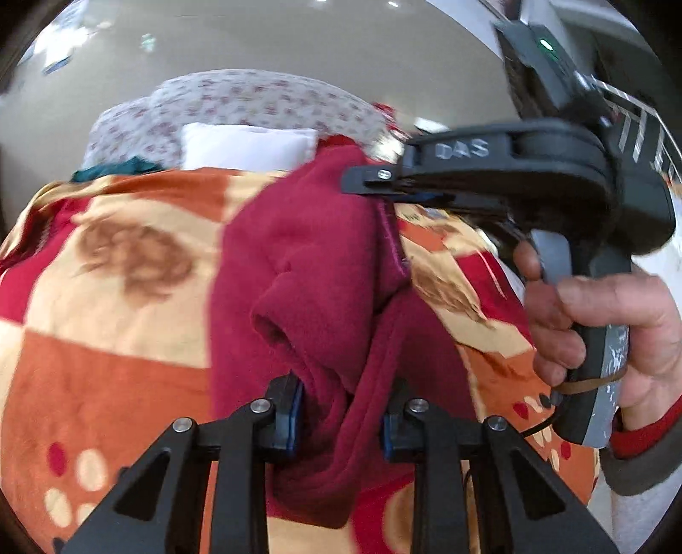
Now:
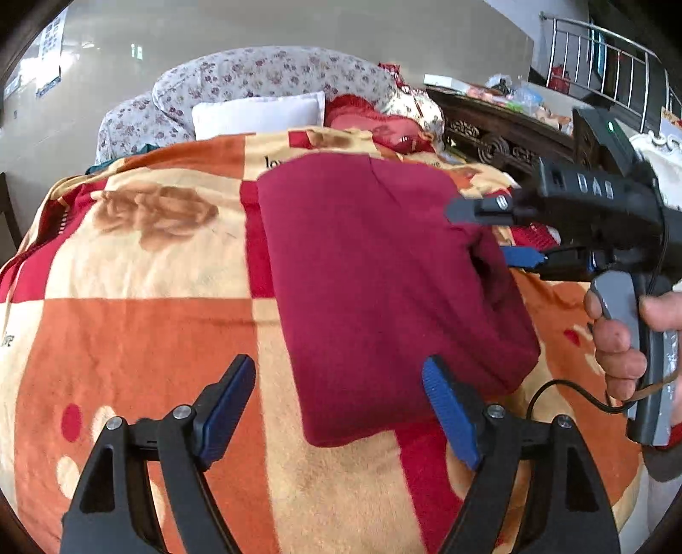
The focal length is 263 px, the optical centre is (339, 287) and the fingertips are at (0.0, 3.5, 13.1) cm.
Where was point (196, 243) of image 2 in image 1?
[174, 304]
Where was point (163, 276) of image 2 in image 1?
[142, 334]
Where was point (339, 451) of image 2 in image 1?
[296, 527]
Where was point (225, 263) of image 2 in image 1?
[201, 330]
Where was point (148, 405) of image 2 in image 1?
[130, 457]
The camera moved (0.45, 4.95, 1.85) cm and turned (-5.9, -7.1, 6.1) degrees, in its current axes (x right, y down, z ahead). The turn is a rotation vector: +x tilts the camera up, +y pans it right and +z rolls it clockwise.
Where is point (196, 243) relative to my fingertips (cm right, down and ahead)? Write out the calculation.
Same point in image 1: (174, 304)
Lens distortion: too large to triangulate
Depth ≈ 21.4 cm
Right of the camera ≈ -13.2 cm
Down from the camera ≈ -4.0 cm
Offset = (right, down, depth) - fingertips = (-13.2, -4.0, 21.4) - (0.0, 3.5, 13.1) = (-13.2, -7.5, 8.3) cm
Would the fingertips close on that exact spot? no
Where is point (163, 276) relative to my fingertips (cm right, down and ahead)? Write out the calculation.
Same point in image 1: (142, 334)
Lens distortion: too large to triangulate
Depth ≈ 18.9 cm
Right of the camera ≈ -15.1 cm
Down from the camera ≈ -0.9 cm
Offset = (right, down, depth) - fingertips = (-15.1, -0.9, 18.9) - (0.0, 3.5, 13.1) = (-15.1, -4.4, 5.8) cm
Would the fingertips close on that exact spot? no
